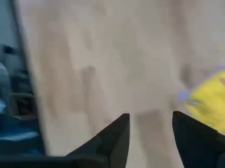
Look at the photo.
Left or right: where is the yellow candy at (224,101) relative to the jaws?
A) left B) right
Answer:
B
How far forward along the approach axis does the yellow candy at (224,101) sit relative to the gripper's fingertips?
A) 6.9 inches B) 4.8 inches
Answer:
B
